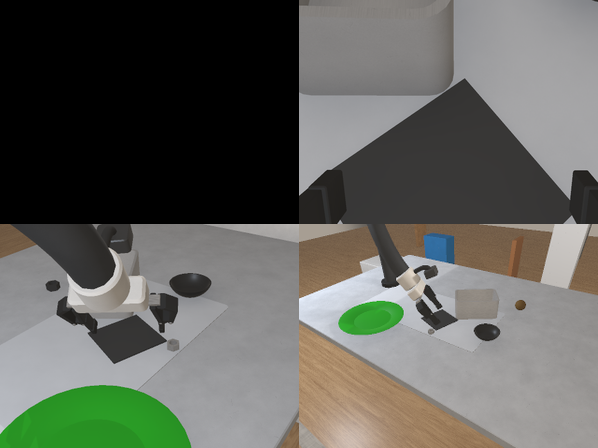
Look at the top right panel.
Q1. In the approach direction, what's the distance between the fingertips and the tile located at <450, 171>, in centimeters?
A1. about 2.2 cm

